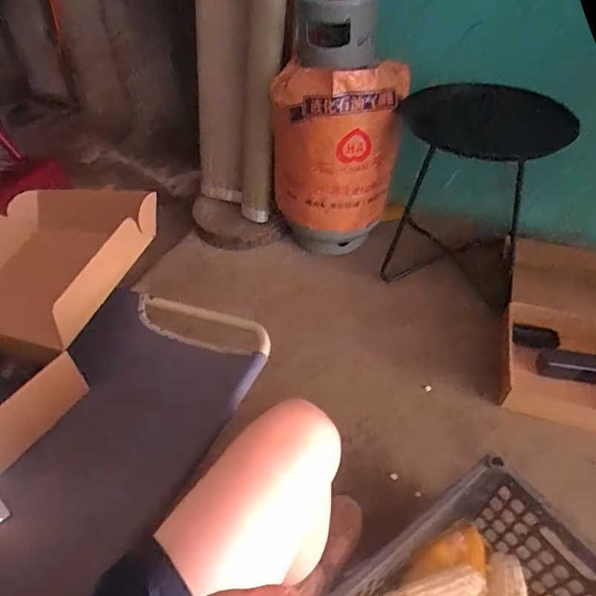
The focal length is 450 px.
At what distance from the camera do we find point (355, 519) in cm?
84.0

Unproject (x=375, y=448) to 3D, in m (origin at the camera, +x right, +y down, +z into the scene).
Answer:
(0.160, 0.312, 0.952)

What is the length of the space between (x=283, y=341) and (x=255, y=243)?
0.36 m

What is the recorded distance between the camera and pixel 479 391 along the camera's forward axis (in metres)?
1.03

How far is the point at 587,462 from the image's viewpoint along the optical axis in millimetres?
931

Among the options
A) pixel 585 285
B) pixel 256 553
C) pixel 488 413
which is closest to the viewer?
pixel 256 553

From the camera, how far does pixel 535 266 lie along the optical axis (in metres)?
1.45

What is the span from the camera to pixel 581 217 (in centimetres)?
135.2

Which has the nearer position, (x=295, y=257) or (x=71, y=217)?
(x=71, y=217)

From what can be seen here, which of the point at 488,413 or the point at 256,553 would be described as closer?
the point at 256,553

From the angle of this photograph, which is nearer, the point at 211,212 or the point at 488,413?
the point at 488,413

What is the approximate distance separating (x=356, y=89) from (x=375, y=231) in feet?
1.66

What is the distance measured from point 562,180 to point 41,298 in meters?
1.45

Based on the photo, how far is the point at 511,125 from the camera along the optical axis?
1229 mm

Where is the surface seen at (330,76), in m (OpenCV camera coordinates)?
(0.075, -0.512, 1.029)

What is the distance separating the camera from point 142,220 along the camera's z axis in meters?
0.79

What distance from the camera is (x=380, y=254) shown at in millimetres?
1380

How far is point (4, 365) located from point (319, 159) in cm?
79.8

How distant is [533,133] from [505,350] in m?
0.62

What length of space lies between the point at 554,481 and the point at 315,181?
0.86m

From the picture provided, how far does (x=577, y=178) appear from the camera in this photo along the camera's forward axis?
4.309 ft

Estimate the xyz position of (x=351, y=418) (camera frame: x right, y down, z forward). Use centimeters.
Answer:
(11.7, 26.5, 100.3)

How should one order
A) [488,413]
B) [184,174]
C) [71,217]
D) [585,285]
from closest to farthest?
[71,217]
[488,413]
[585,285]
[184,174]
